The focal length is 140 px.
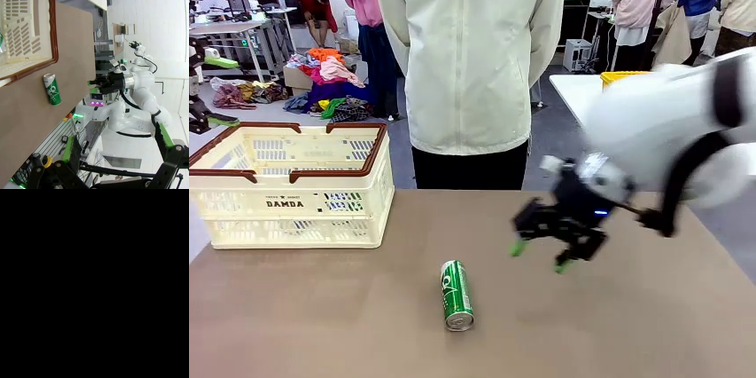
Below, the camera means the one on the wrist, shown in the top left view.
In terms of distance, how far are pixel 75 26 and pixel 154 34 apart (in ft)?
13.081

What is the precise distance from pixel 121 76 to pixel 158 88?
14.274 feet

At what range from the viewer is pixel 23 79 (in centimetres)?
46.5

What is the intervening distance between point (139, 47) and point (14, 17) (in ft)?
8.692

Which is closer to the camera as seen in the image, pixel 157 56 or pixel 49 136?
pixel 49 136

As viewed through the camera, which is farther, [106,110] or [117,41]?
[117,41]

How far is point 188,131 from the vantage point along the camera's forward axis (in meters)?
3.533

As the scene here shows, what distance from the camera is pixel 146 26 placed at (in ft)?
12.832

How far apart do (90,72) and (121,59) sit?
7.590 ft

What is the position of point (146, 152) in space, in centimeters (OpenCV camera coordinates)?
(128.7, 146.2, 322.9)

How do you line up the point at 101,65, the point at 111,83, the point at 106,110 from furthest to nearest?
the point at 101,65, the point at 106,110, the point at 111,83

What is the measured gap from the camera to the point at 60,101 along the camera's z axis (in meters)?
0.619

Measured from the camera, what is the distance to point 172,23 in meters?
3.543

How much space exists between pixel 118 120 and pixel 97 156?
24.87 inches

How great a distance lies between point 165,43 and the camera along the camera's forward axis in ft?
12.744

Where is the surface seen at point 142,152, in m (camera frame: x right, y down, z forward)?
(1.203, 1.467, 3.264)

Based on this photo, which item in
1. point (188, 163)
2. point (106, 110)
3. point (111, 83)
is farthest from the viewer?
point (106, 110)

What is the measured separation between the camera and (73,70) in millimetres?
813

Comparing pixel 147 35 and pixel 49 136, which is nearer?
pixel 49 136

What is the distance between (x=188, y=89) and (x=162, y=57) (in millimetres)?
1415

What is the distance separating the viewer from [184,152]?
8.2cm

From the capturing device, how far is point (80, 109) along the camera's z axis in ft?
3.627

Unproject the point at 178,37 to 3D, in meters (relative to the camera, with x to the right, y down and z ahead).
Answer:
(2.552, -1.781, 3.637)
